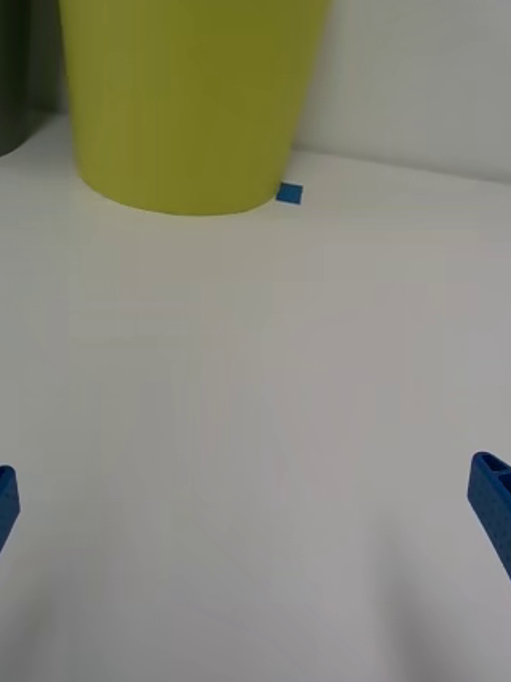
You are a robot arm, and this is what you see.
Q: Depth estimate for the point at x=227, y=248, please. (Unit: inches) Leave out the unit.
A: 15.6
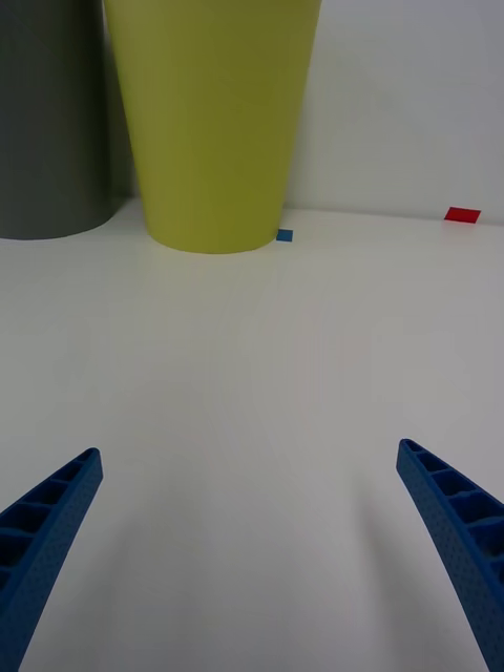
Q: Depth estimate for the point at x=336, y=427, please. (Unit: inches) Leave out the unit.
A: 9.7
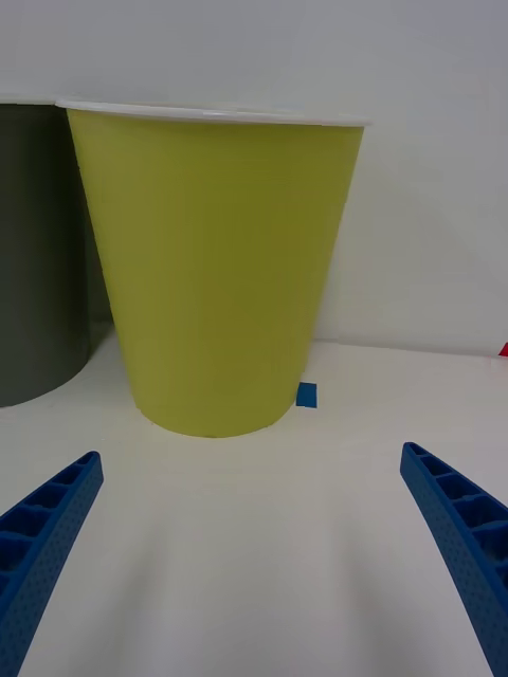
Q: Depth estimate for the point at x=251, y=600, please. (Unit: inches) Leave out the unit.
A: 8.7
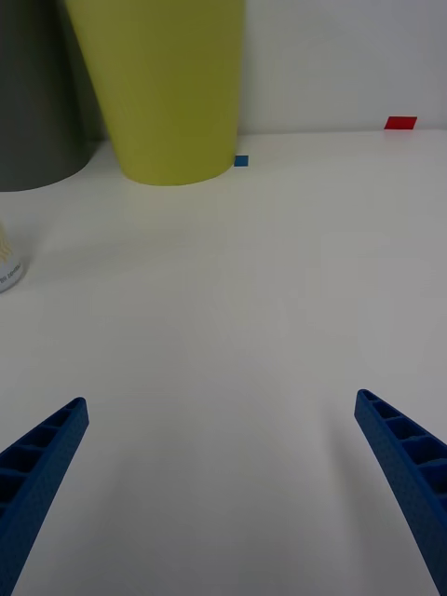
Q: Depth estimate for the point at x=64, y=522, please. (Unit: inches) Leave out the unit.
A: 6.9
